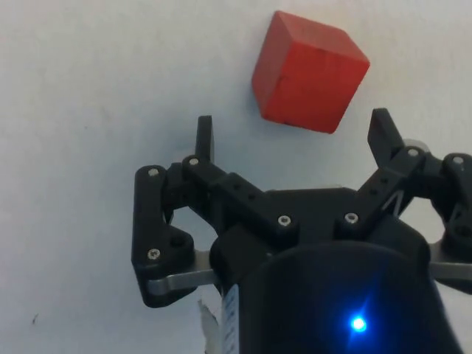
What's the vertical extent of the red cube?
5.2 centimetres
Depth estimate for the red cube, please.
24.5 centimetres
